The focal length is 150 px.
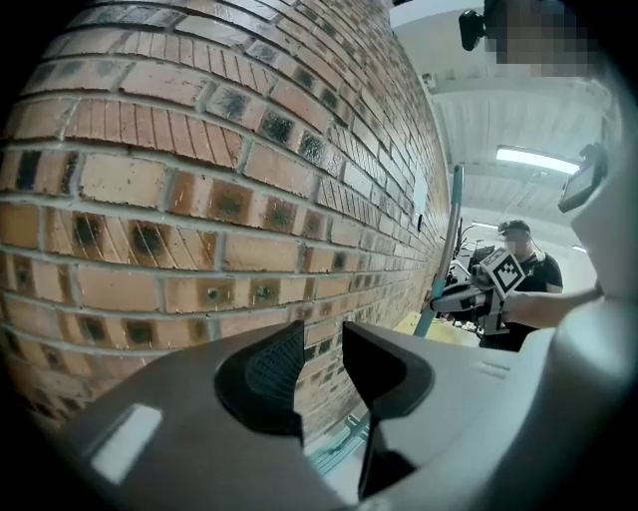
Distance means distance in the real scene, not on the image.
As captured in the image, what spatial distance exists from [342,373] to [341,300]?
39.1 cm

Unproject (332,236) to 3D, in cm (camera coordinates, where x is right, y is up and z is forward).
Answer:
(2.2, 2.9, 29.4)

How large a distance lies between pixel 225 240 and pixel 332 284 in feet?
0.769

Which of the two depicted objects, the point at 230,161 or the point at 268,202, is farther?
the point at 268,202

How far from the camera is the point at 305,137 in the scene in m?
0.208

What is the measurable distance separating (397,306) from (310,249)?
77.3 centimetres

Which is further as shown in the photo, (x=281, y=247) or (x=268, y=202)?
(x=281, y=247)

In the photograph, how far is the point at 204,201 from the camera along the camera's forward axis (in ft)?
0.468

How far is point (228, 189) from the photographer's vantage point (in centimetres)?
15.8

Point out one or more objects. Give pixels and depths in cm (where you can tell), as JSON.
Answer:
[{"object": "person", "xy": [518, 262]}, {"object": "pole", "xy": [451, 251], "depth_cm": 25.0}]

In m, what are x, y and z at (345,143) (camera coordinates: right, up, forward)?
(0.050, 0.222, 0.268)

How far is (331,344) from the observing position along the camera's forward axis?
386 millimetres

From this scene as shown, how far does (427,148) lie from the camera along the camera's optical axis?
73.5cm

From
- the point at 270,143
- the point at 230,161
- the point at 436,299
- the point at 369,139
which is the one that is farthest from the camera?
the point at 369,139

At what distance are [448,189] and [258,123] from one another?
2.998 m

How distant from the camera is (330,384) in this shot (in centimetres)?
46.0

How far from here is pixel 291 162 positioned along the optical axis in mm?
204

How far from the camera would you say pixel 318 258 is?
0.282 m
